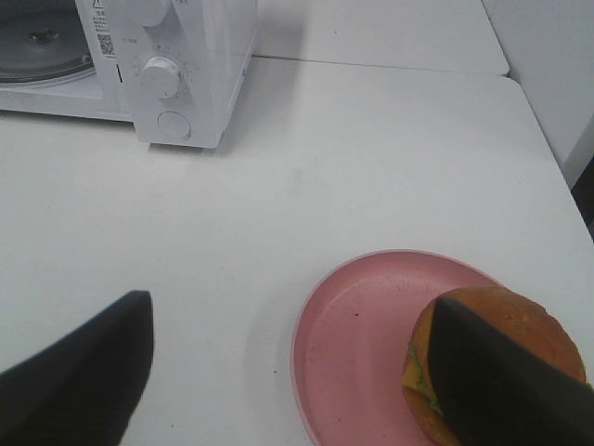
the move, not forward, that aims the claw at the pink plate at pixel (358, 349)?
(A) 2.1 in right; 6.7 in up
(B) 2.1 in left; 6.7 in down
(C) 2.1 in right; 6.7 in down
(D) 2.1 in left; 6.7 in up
C
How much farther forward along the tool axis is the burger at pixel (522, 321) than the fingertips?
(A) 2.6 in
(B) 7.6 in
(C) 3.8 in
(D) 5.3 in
D
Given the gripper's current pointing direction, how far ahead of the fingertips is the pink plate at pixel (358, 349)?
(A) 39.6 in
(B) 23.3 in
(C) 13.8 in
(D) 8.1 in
D
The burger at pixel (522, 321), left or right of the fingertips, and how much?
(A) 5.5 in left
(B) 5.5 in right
B
